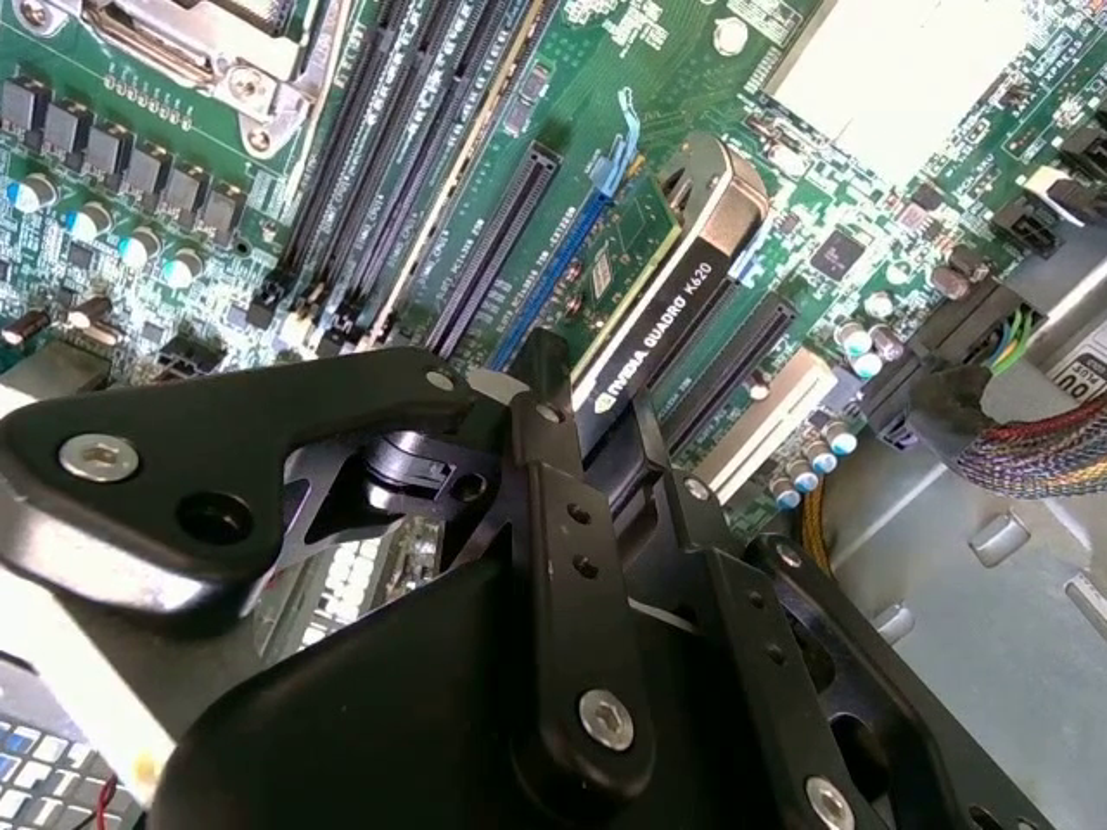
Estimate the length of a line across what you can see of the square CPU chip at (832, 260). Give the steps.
True size ≈ 1.2 cm
Edges: (823, 274), (851, 237)
Size in the image = √((851 - 823)² + (274 - 237)²) = 46 px
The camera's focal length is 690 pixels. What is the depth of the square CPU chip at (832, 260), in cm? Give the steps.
Depth = focal length × true size / size in the image = 690 × 1.2 / 46 = 18.0 cm
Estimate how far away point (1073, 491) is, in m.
0.14
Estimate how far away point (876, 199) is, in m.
0.19
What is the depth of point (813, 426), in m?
0.22
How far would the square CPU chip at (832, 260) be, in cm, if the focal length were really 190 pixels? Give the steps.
Depth = focal length × true size / size in the image = 190 × 1.2 / 46 = 5.0 cm
